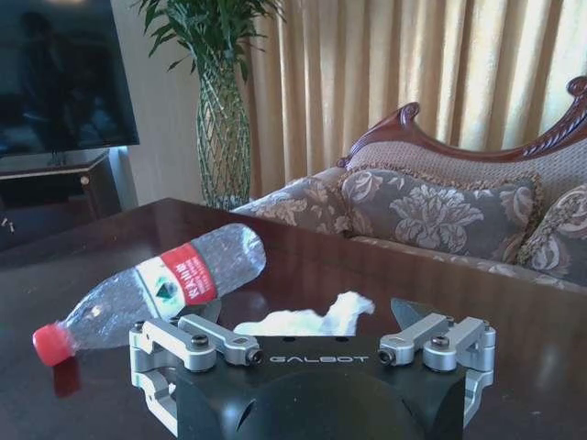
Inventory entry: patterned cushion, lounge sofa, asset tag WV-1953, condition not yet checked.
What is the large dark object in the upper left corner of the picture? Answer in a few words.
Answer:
A television
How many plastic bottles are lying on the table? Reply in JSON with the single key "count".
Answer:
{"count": 1}
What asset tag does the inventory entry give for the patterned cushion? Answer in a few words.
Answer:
WV-1953
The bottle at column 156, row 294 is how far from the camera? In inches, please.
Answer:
12.4 inches
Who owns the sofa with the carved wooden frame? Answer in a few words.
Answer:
Can't tell from the photo
